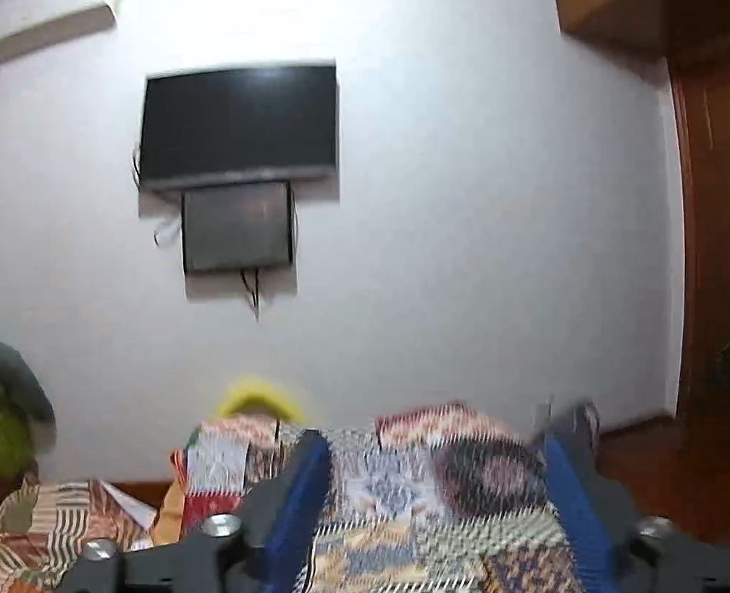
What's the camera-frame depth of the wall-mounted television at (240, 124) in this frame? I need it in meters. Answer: 1.45m
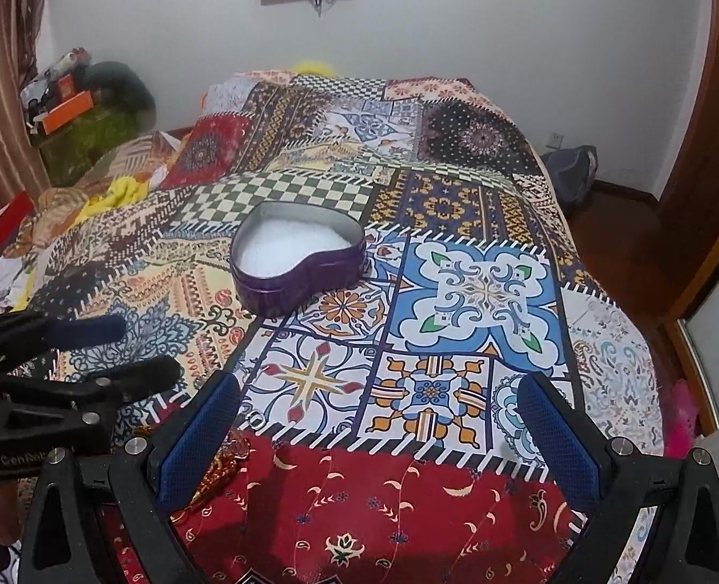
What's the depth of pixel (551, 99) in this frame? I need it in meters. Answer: 1.20m
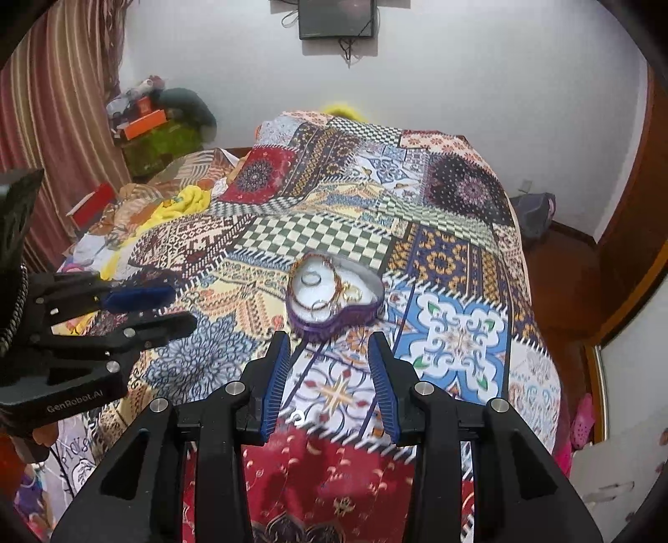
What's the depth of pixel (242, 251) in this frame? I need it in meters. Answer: 0.35m
